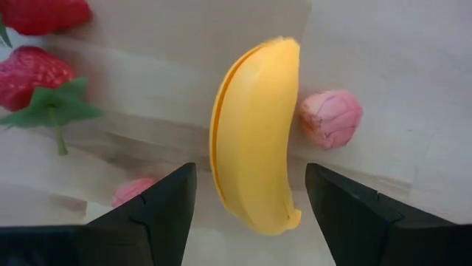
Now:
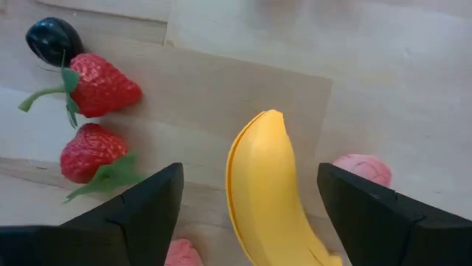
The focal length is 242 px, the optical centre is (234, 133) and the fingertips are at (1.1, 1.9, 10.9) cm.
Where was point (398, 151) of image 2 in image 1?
[371, 86]
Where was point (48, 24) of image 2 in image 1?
out of view
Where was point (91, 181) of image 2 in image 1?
[28, 106]
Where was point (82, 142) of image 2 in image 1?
[14, 62]
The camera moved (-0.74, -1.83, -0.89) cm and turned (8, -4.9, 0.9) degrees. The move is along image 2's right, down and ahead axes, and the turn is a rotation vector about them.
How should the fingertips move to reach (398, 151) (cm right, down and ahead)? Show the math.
In image 1: (371, 86)
Lens distortion: small
Without the rotation = (371, 86) rotated by (-8, 4.9, -0.9) degrees = (396, 116)
Parallax in y = 116 - 151 = -35 px
Pixels from centre = 116 - 133 = -17 px
Depth = (focal length * move down - pixels from centre * move ahead) / parallax = (242 * (-1.83) - (-17) * (-0.89)) / (-35) = (-442.86 - 15.13) / (-35) = -457.99 / (-35) = 13.1 cm
Right of the camera = (x - centre x) * depth / focal length = (398 - 234) * 13.1 / 242 = 8.9 cm
Down from the camera = (y - centre y) * depth / focal length = (151 - 133) * 13.1 / 242 = 1.0 cm
From the fingertips = (right, down, depth) - fingertips = (8.9, 1.0, 13.1) - (1.1, 1.9, 10.9) = (7.8, -0.9, 2.2) cm
Between the fingers? no
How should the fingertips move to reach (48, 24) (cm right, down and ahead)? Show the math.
In image 1: out of view, so can't triangulate
Depth by eye ≈ 12.3 cm
Right of the camera ≈ -9.6 cm
Down from the camera ≈ -5.6 cm
From the fingertips = (right, down, depth) - fingertips = (-9.6, -5.6, 12.3) - (1.1, 1.9, 10.9) = (-10.7, -7.5, 1.4) cm
Between the fingers? no
